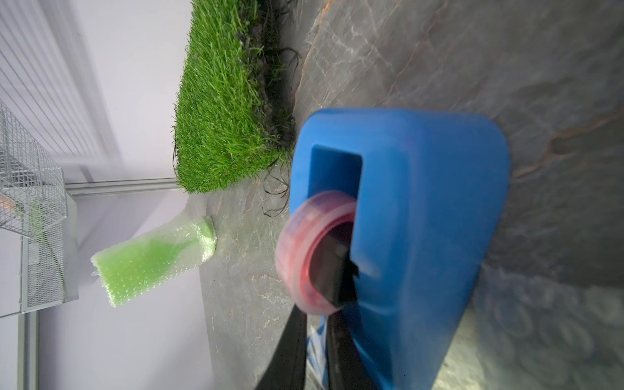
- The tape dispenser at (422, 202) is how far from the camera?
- around 4.9 cm
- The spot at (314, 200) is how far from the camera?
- around 7.4 cm
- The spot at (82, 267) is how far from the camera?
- around 62.7 cm
